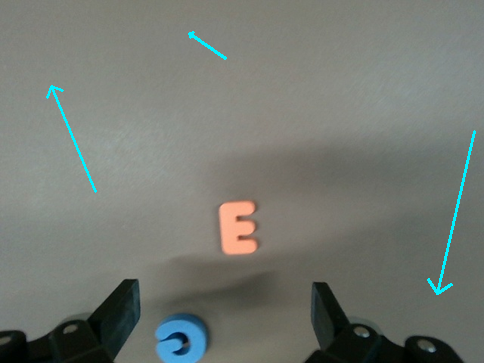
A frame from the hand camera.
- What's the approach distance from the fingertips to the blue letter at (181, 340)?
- Around 20 millimetres
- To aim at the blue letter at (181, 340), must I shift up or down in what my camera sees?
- Down
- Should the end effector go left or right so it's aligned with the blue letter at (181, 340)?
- Left
